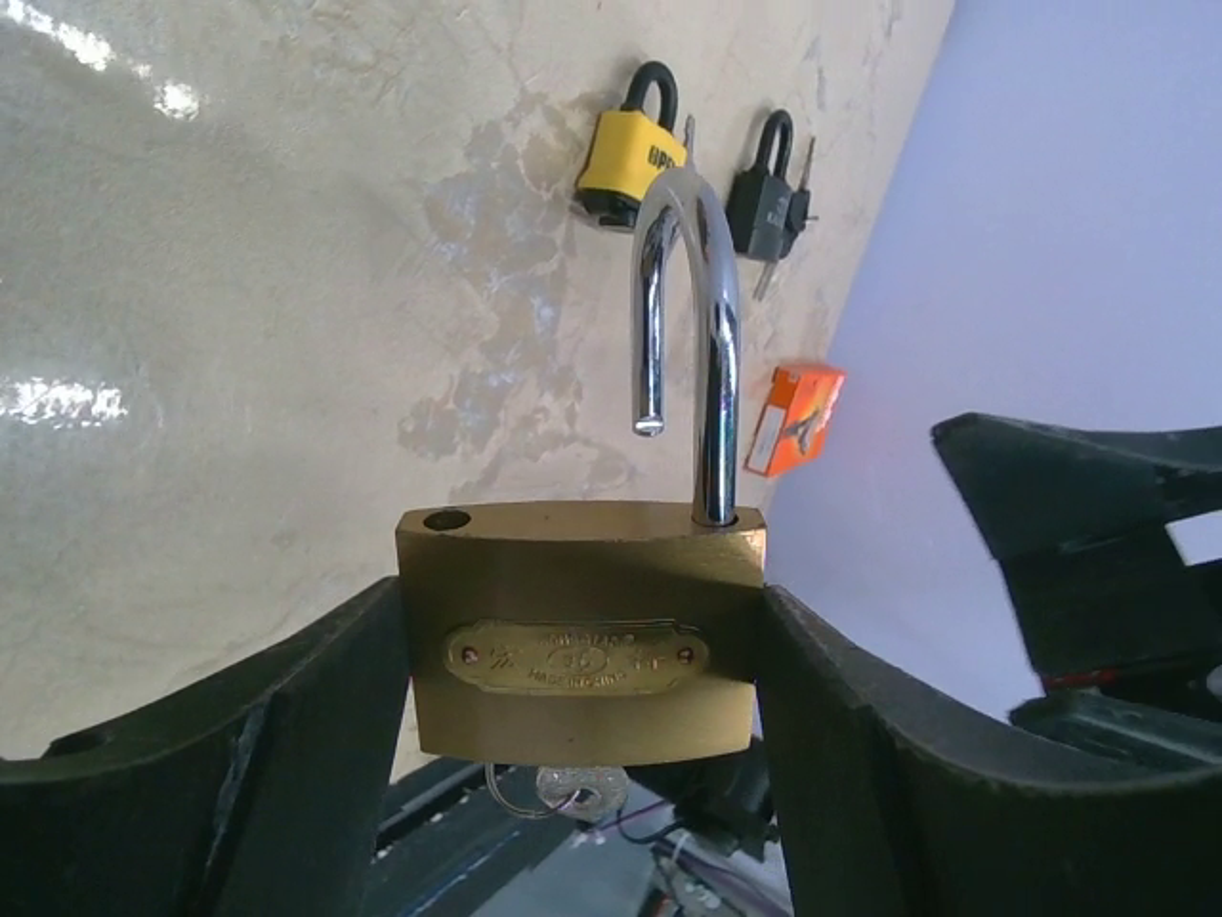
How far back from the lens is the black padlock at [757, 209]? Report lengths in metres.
0.437 metres
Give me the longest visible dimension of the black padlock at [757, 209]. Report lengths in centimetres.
8.4 centimetres
